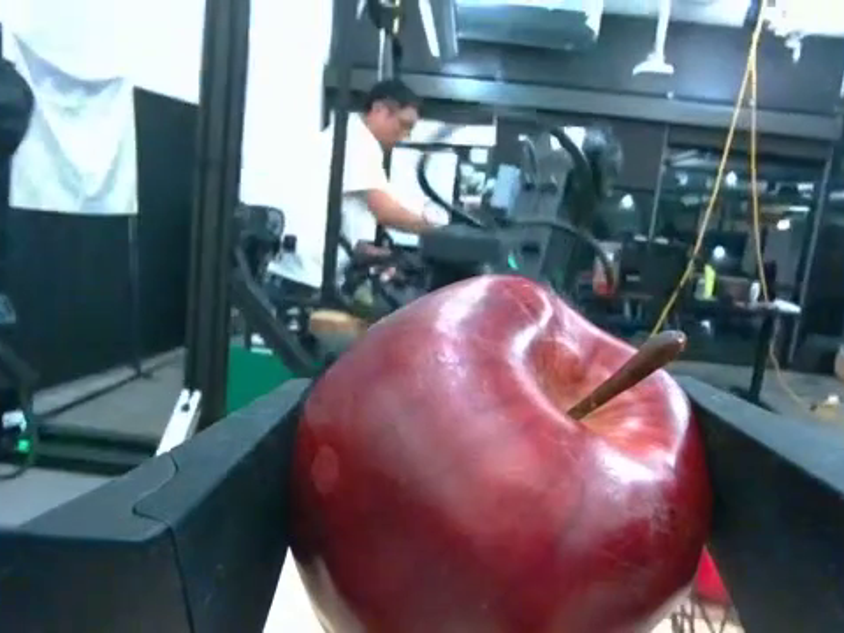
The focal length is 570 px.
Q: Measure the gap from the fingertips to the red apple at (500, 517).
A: 40 millimetres
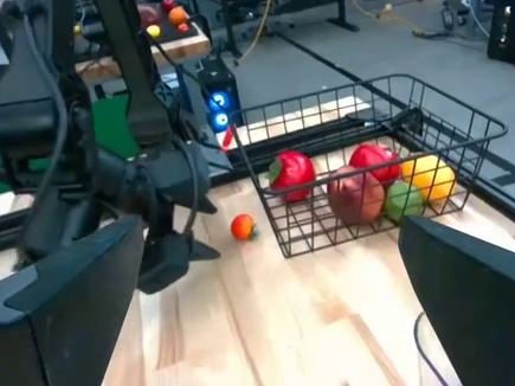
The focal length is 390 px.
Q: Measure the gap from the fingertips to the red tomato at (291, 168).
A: 423 millimetres
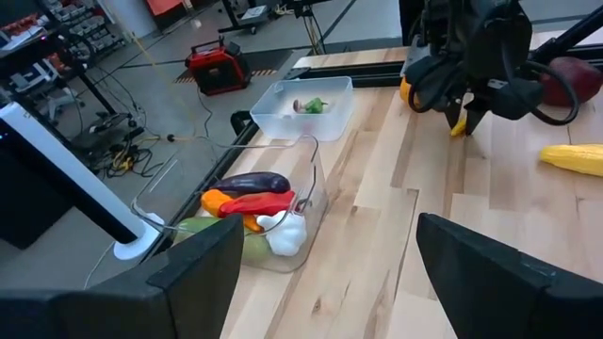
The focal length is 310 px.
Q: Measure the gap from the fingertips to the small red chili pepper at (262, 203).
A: 340 millimetres
